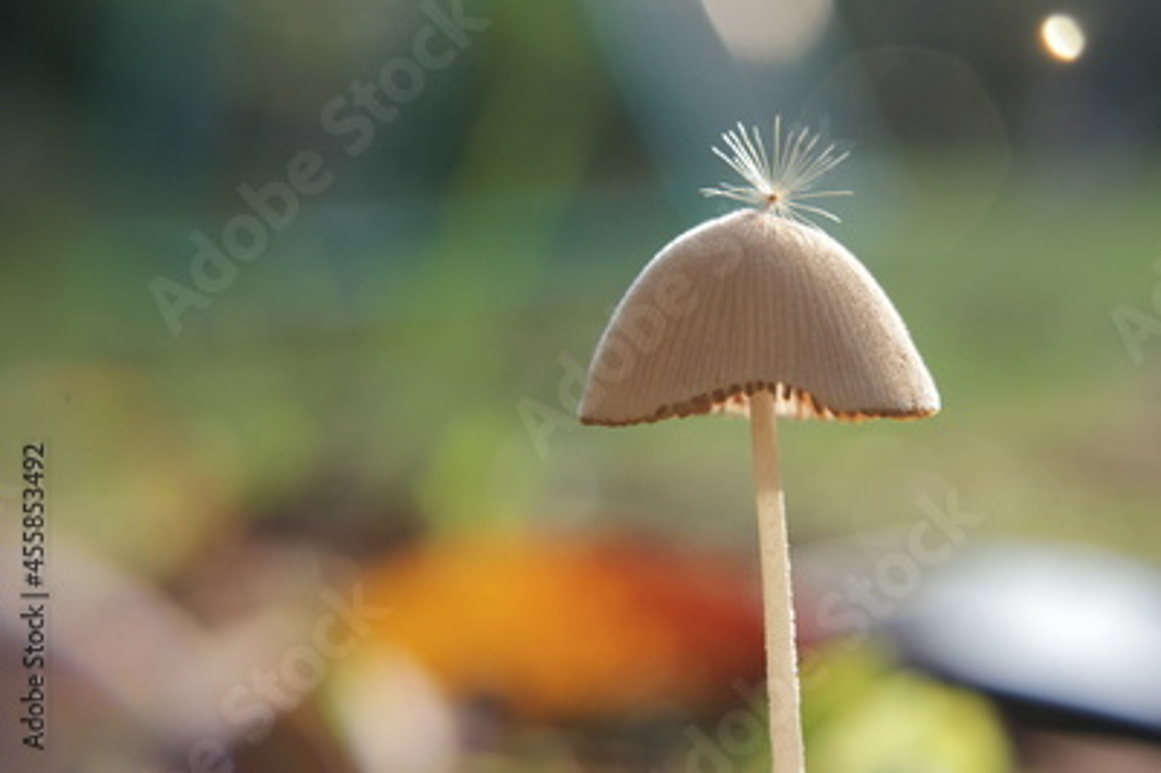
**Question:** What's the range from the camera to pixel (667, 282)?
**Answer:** around 10.8 cm

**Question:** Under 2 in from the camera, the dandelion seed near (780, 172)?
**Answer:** no

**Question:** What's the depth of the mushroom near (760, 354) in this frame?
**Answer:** around 10.5 cm

